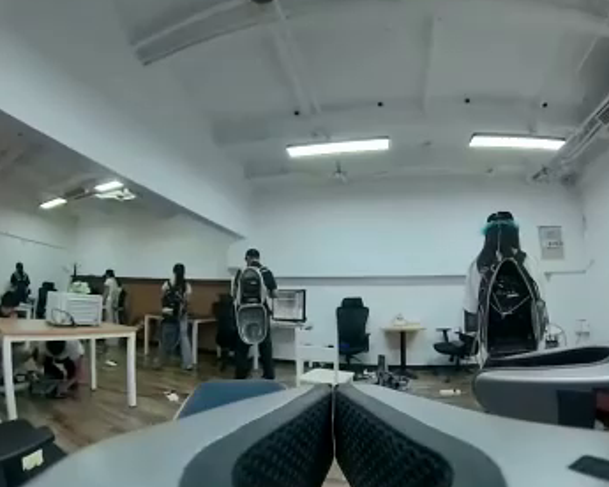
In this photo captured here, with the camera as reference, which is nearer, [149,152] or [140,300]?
[149,152]

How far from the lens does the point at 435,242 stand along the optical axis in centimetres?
353.4

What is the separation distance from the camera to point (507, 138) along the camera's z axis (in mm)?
2210

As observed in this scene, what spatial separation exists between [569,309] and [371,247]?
3.153m

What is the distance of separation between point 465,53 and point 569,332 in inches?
154.95

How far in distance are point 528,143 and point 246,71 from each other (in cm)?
303.8

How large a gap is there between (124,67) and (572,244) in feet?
19.417

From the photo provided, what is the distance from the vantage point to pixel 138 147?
2205 mm

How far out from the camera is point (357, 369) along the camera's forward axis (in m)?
3.309

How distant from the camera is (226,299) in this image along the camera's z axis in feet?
12.689

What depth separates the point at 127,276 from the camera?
4.865 meters

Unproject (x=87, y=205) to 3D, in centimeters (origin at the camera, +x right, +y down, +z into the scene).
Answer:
(-492.9, -89.4, 519.6)

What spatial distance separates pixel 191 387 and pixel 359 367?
213.4 cm

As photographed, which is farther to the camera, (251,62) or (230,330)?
(230,330)

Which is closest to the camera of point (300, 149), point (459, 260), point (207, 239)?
point (300, 149)

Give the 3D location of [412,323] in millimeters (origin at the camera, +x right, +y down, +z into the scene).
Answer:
(1467, 1101, 3371)

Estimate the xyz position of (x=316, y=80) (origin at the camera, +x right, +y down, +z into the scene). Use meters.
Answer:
(0.108, -1.710, 2.556)

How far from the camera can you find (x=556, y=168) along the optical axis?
2.818m

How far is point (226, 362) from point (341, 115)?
147.99 inches

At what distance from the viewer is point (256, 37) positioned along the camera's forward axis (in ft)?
6.801

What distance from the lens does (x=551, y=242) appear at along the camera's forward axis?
301.9 centimetres

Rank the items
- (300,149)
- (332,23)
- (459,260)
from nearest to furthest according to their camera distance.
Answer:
(332,23) < (300,149) < (459,260)

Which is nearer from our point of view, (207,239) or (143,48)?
(143,48)
